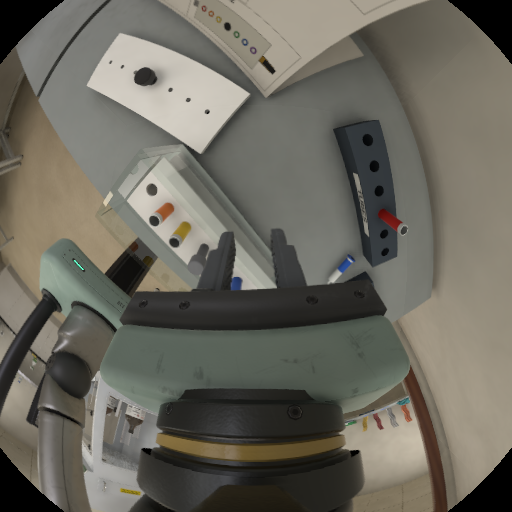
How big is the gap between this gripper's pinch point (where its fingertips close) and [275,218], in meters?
0.165

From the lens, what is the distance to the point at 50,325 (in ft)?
6.071

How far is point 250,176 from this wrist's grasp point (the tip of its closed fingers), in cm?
15.8

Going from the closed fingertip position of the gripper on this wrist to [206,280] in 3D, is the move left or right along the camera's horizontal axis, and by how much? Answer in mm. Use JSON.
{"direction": "left", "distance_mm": 25}

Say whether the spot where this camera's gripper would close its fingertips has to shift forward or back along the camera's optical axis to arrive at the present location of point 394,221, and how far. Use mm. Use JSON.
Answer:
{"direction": "forward", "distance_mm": 59}

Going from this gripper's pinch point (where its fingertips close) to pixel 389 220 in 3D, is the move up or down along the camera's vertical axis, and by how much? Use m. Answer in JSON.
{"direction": "up", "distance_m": 0.039}

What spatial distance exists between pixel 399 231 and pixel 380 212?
2.18 inches

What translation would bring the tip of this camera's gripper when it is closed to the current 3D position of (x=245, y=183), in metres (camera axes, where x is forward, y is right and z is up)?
(0.121, -0.014, 0.099)

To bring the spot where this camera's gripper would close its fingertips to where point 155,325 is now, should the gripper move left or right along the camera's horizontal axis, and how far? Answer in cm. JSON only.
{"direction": "left", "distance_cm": 3.6}

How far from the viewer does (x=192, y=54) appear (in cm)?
16.2

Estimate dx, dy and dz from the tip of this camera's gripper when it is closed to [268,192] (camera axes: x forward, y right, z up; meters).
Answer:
(0.129, 0.022, 0.087)

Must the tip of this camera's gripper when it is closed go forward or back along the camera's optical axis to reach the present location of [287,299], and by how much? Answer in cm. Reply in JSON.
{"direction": "back", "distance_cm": 9.1}

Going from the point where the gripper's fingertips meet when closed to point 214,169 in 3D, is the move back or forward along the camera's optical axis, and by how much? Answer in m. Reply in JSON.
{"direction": "forward", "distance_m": 0.108}

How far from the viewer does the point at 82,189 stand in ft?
3.220

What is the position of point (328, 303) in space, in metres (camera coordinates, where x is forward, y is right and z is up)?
(0.068, 0.028, -0.018)

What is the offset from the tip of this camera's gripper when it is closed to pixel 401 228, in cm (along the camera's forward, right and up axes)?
(5.8, 21.3, 2.6)

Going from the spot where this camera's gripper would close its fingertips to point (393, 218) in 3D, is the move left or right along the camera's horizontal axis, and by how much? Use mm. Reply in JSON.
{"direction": "right", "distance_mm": 202}

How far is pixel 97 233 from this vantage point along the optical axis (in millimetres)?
1192
